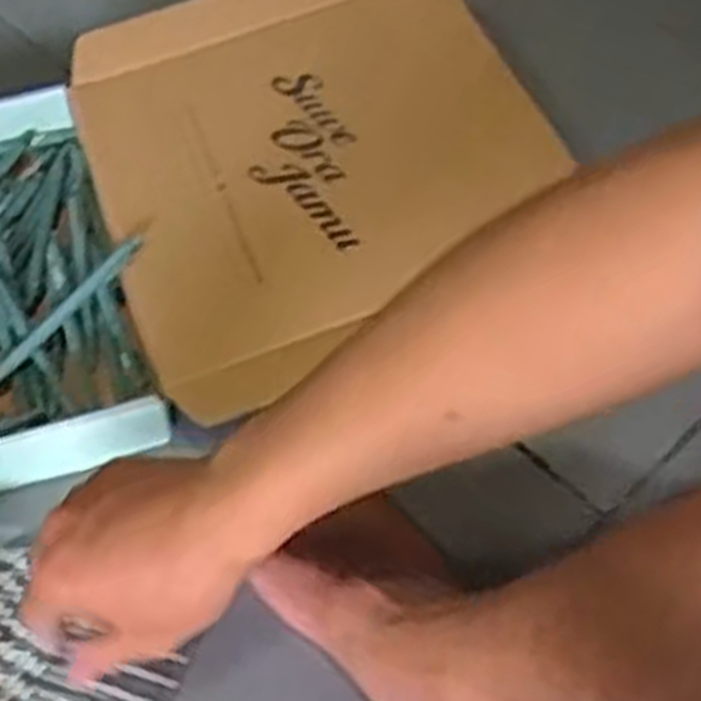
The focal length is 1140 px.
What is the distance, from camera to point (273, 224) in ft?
2.473

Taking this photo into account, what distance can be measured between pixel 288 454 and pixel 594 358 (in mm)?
133

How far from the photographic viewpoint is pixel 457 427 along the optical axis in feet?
1.397

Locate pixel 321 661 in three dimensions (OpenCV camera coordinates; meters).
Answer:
(-0.017, 0.168, 0.640)

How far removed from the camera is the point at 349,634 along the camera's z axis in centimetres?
58.7

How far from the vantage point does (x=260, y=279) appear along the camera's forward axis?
0.737m

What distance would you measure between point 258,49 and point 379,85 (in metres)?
0.101

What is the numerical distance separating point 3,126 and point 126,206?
0.463 feet

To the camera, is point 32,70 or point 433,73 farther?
point 32,70

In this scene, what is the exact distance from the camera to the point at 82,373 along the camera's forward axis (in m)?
0.743

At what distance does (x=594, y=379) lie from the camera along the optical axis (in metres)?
0.397

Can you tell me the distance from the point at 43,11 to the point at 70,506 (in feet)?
2.827

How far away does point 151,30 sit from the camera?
862mm

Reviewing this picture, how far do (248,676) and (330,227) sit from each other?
28.0 centimetres

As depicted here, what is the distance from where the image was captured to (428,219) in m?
0.730

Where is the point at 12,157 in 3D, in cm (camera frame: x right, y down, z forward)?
(-25.7, -14.7, 84.4)

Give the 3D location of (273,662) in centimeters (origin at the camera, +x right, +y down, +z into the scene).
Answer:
(-4.4, 17.1, 64.6)

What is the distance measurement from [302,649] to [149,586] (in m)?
0.169

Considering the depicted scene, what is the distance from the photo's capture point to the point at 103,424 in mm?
684
